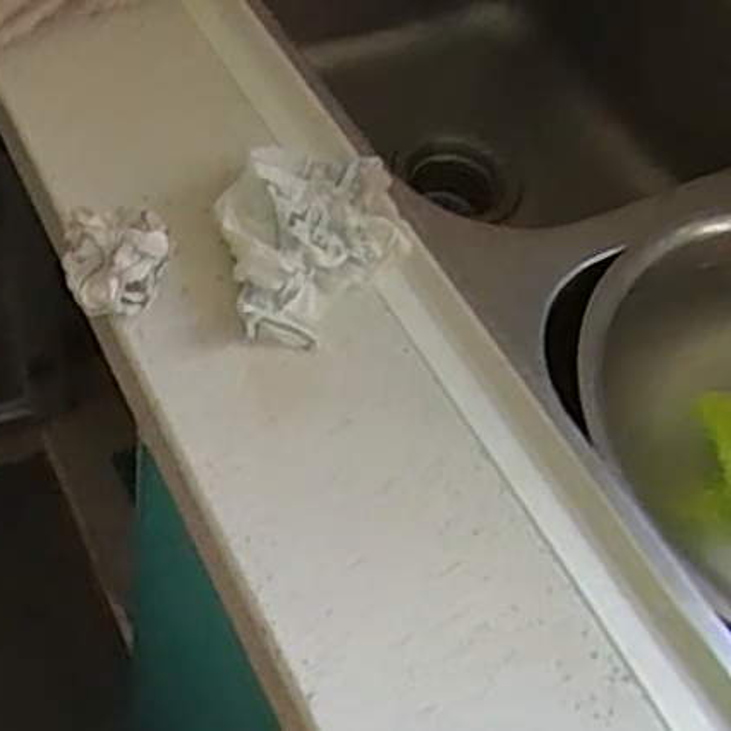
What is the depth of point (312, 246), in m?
0.541
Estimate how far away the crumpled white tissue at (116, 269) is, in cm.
54.4
